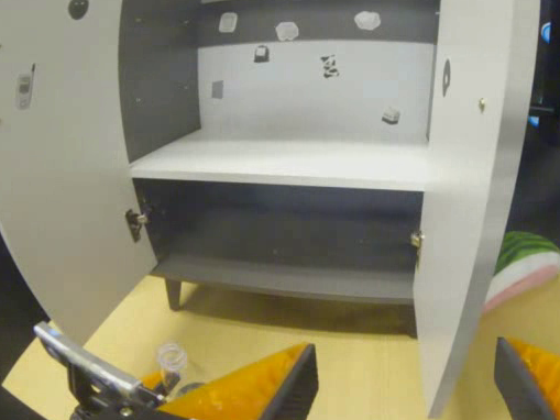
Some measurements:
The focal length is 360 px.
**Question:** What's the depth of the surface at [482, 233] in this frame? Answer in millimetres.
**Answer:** 176 mm.

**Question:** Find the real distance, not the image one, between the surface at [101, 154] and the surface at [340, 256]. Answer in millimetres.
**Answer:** 468 mm.

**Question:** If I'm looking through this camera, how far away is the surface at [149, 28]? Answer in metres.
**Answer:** 0.498 m.

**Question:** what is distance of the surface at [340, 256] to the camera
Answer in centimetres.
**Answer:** 65.8 cm.

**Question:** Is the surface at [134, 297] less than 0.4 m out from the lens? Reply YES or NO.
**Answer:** NO.

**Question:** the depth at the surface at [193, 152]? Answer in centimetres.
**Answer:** 59.4 cm.

